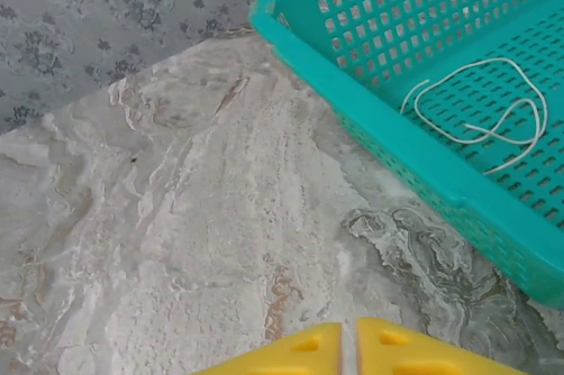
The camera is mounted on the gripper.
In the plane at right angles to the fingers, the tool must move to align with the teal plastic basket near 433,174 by 1.2 inches to the right and 0.2 inches up.
